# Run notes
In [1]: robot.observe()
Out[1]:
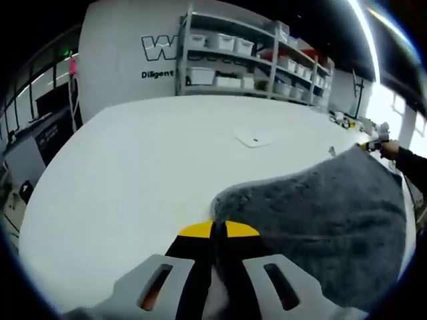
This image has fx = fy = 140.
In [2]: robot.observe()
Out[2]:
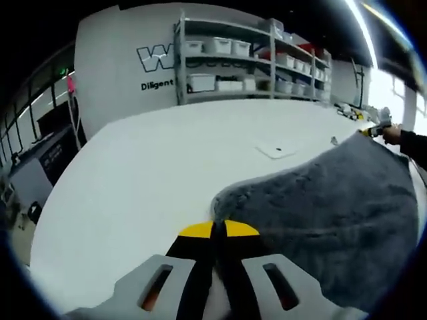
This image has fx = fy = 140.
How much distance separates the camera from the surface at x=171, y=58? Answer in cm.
Looks like 177.2 cm.

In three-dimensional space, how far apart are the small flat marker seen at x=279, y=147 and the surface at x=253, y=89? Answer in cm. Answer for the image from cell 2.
It's about 246.4 cm.

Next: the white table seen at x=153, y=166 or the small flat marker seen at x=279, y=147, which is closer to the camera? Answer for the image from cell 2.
The white table is in front.

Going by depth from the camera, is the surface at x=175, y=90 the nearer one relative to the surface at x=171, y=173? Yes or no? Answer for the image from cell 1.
no

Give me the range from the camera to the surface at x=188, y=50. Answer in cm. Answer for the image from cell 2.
The camera is 146.0 cm from the surface at x=188, y=50.

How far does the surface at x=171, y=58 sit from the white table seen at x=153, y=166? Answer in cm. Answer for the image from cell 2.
Somewhere around 235.1 cm.

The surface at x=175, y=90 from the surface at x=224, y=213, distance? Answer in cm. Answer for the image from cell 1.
Roughly 244.4 cm.

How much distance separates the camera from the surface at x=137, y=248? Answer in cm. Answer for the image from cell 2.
9.4 cm from the camera.

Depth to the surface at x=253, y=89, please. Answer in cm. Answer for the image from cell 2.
Roughly 229.0 cm.

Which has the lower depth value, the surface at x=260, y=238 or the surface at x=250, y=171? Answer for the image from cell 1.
That would be the surface at x=260, y=238.

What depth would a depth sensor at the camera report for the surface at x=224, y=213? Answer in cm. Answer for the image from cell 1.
Estimated at 12.3 cm.

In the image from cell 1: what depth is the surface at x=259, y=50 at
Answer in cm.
That's 220.4 cm.

